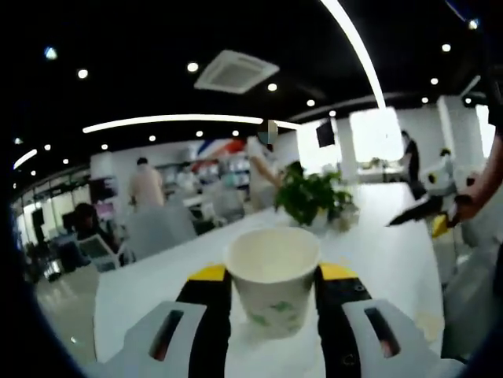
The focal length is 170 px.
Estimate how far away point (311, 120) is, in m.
5.734
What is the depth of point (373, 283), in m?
0.358
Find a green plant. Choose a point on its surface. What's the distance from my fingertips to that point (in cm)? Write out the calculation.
Where the fingertips would meet: at (265, 258), depth ≈ 12.4 cm
Green plant: at (302, 196), depth ≈ 71.1 cm
Ahead = object depth - fingertip depth = 71.1 - 12.4 = 58.7 cm
Right of the fingertips ≈ 14.8 cm
Down from the fingertips ≈ -4.0 cm
Straight-line distance = √(ahead² + right² + down²) = √(58.7² + 14.8² + (-4.0)²) = 60.7 cm
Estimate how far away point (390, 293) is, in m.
0.297
